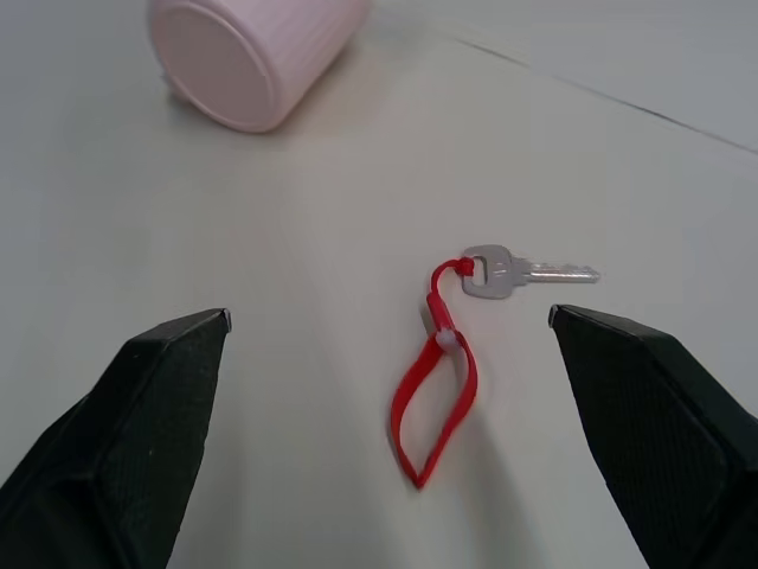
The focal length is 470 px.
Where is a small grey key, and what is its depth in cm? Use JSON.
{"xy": [506, 272], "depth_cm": 17.3}
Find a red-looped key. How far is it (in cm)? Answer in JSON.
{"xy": [432, 352], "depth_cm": 15.3}
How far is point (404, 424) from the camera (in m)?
0.14
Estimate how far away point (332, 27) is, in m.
0.20
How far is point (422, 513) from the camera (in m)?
0.13
